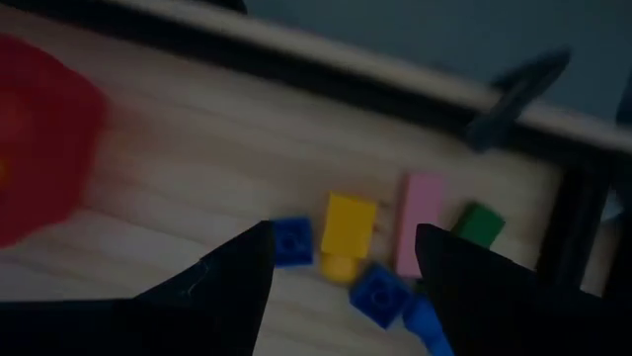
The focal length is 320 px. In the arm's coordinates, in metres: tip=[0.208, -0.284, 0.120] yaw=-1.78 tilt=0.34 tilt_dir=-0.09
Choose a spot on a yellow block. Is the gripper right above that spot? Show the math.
Yellow block: pixel (352, 212)
Going straight down, the gripper lands at: (341, 204)
Offset right in the image: about 0.006 m
Offset up in the image: about -0.005 m
Image right, in the arm's axes = (cos(yaw), sin(yaw)) = (cos(-1.78), sin(-1.78)) = (-0.208, -0.978)
Image up, in the arm's axes = (-sin(yaw), cos(yaw)) = (0.978, -0.208)
Move = offset right * image right + offset up * image up = 0.006 * (-0.208, -0.978) + (-0.005) * (0.978, -0.208) = (-0.006, -0.005) m
New position = tip + move = (0.208, -0.284) + (-0.006, -0.005) = (0.202, -0.289) m
Distance to move = sqrt((-0.006)^2 + (-0.005)^2) = 0.008 m
Lined up (within 0.02 m)? 0.008 < 0.02, so yes
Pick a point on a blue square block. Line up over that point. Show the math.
Blue square block: pixel (380, 295)
Going straight down, the gripper lands at: (341, 204)
Offset right in the image: about 0.028 m
Offset up in the image: about -0.065 m
Image right, in the arm's axes = (cos(yaw), sin(yaw)) = (cos(-1.78), sin(-1.78)) = (-0.208, -0.978)
Image up, in the arm's axes = (-sin(yaw), cos(yaw)) = (0.978, -0.208)
Move = offset right * image right + offset up * image up = 0.028 * (-0.208, -0.978) + (-0.065) * (0.978, -0.208) = (-0.069, -0.014) m
New position = tip + move = (0.208, -0.284) + (-0.069, -0.014) = (0.139, -0.298) m
Distance to move = sqrt((-0.069)^2 + (-0.014)^2) = 0.070 m
Already lined up (within 0.02 m)? 0.070 >= 0.02, so no
